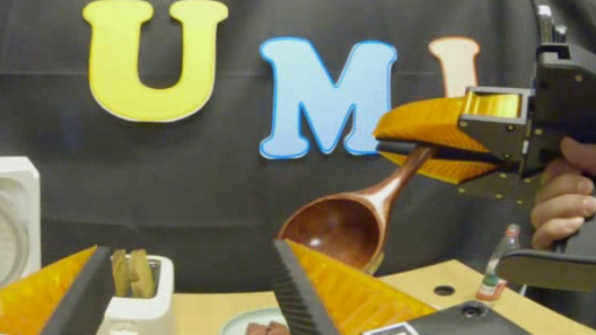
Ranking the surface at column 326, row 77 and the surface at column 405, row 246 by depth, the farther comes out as the surface at column 405, row 246.
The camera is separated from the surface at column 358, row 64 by 0.866 metres.
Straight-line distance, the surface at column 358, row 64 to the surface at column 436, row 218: 0.531 metres.
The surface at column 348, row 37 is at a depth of 0.861 metres.
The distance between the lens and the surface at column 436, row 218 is 0.981 metres.
